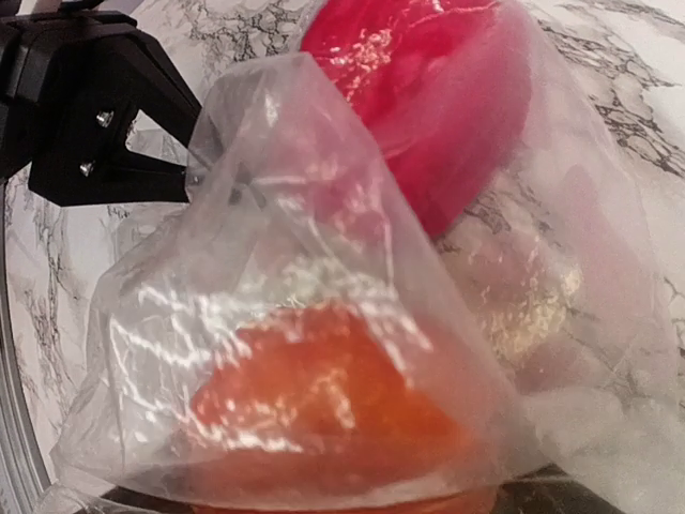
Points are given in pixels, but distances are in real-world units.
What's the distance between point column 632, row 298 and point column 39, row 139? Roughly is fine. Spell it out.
twenty-one centimetres
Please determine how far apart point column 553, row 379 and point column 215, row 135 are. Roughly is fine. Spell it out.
fifteen centimetres
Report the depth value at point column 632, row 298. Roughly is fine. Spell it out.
ten centimetres
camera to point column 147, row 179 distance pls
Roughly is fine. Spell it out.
thirteen centimetres
